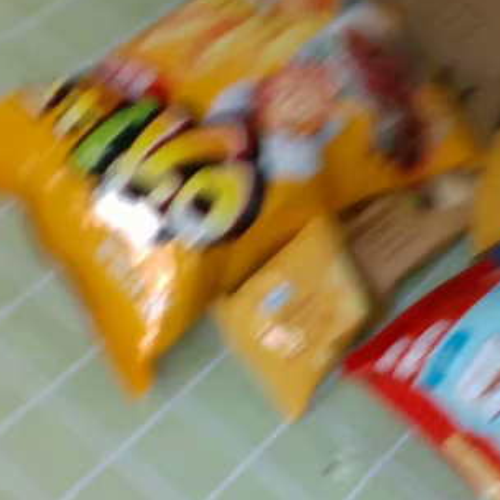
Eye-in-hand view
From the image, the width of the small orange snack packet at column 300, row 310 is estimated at 8 cm.
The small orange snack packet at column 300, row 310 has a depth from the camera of 48 cm.
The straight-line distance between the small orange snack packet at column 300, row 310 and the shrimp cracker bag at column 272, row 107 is 10 cm.
